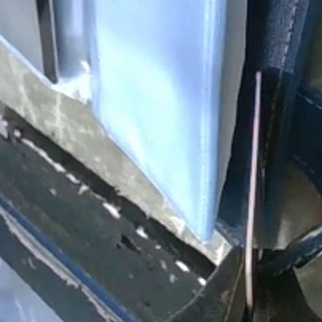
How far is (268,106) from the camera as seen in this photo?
0.469 ft

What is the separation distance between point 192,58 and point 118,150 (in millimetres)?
87

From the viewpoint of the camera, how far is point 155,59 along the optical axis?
0.17 meters

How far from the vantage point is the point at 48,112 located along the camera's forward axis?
27.0 centimetres

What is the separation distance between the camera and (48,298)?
1.226 ft

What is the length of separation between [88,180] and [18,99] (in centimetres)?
4.8

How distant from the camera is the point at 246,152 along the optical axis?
0.513 feet

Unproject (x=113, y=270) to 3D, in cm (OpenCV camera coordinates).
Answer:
(-1.8, 4.4, 28.9)

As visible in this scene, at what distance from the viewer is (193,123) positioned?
16.2 centimetres

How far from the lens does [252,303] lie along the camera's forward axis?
0.10m

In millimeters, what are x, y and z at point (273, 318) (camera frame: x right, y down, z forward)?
(16, 22, 97)

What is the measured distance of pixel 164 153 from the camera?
7.13 inches

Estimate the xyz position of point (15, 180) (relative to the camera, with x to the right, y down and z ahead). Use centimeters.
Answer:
(-6.7, 1.0, 34.3)

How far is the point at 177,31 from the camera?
0.15 m

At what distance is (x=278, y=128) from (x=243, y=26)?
0.02 metres

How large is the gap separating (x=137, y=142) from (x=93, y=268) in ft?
0.42
